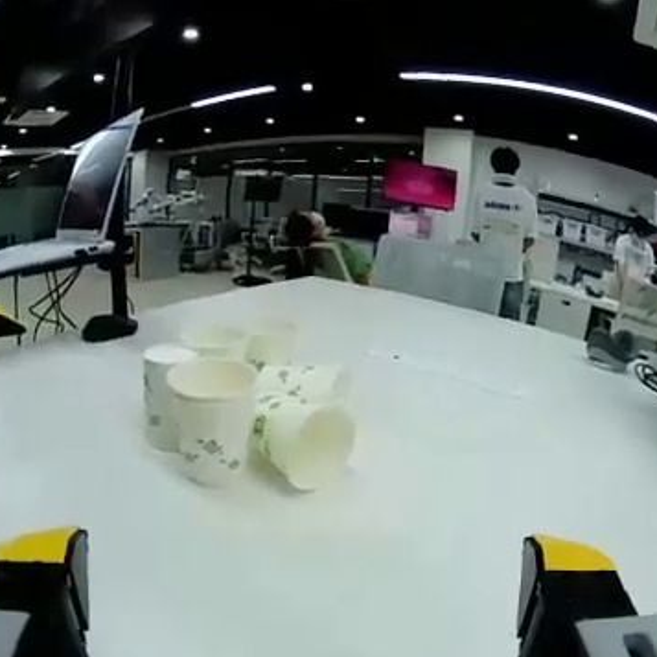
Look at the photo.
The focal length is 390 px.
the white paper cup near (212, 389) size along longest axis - 4.1in
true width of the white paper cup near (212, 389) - 2.2in
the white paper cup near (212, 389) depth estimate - 11.5in
